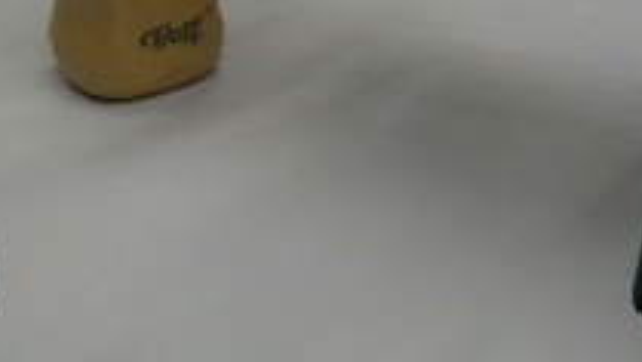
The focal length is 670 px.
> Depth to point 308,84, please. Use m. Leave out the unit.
0.342
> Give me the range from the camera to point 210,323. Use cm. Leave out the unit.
21.0
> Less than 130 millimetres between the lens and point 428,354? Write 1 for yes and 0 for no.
0
